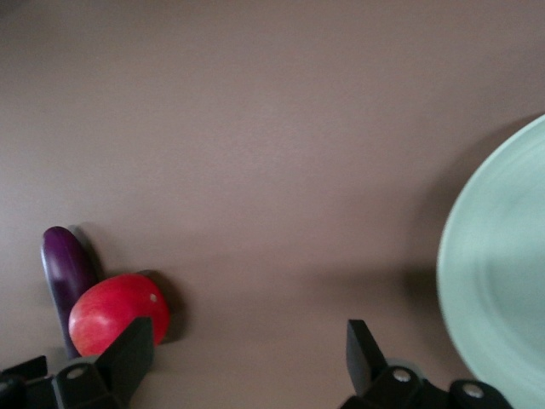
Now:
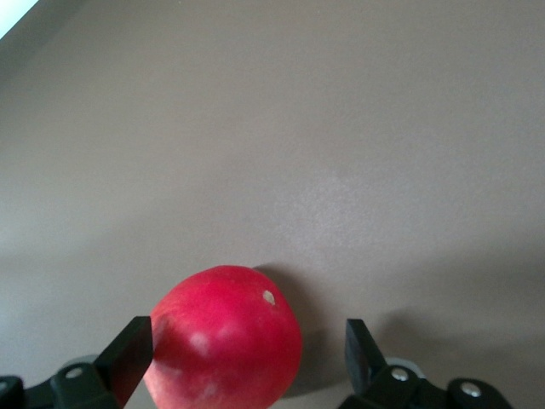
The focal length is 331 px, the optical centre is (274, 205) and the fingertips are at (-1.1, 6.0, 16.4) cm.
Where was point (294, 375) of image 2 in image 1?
[163, 335]
